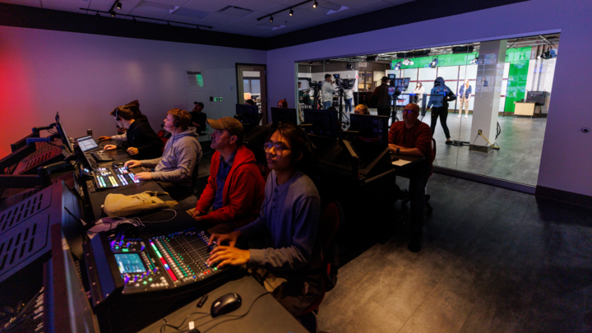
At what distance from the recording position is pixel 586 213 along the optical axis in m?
3.55

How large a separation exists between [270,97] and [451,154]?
5.38m

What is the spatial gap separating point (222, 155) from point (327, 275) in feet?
4.19

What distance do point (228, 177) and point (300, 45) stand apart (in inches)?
257

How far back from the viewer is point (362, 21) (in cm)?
596

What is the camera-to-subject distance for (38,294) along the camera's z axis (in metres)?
0.77

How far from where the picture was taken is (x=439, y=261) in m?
2.68

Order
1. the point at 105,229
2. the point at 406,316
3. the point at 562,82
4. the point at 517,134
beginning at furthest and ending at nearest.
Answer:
1. the point at 517,134
2. the point at 562,82
3. the point at 406,316
4. the point at 105,229

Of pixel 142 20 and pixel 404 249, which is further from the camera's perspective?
pixel 142 20

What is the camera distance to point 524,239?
2.98m

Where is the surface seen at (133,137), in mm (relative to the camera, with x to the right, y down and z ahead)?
(-2116, -375, 3639)

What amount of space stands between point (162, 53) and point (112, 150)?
12.6 ft

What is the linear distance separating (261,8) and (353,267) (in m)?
5.04

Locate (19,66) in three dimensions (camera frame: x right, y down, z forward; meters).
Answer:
(-5.14, -1.86, 5.18)

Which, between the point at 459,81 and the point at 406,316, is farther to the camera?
the point at 459,81

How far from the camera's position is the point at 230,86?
798 cm

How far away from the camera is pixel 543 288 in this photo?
2.29 meters

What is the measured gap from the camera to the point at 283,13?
5.80 m

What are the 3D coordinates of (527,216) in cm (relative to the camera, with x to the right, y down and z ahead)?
(289, 63, 349)

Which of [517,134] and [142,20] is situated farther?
[517,134]

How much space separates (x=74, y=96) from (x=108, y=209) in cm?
555

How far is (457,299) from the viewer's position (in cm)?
220

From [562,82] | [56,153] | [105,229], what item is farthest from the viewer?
[562,82]
